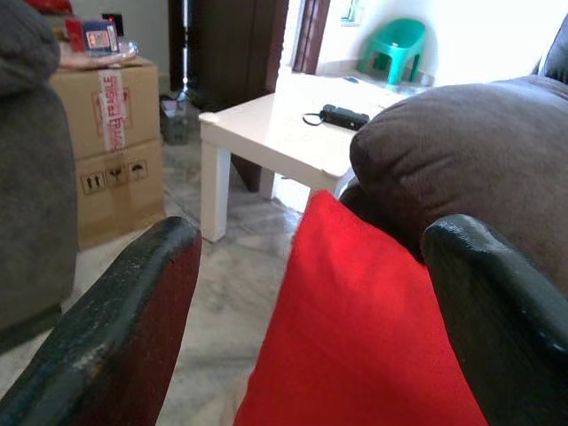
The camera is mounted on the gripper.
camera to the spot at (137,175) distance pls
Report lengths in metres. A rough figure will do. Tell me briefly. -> Depth: 0.88 m.
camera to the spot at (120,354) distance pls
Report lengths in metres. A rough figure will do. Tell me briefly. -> Depth: 0.06 m.
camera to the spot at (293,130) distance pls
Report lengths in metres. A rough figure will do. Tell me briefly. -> Depth: 0.80 m.
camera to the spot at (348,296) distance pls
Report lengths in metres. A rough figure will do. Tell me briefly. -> Depth: 0.26 m.
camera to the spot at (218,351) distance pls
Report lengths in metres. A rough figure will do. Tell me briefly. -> Depth: 0.73 m.
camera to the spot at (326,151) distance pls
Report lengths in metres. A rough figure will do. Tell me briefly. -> Depth: 0.74 m.
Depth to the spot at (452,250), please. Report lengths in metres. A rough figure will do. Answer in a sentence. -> I'd estimate 0.09 m.
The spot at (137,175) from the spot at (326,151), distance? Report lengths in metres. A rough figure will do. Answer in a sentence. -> I'd say 0.47 m.
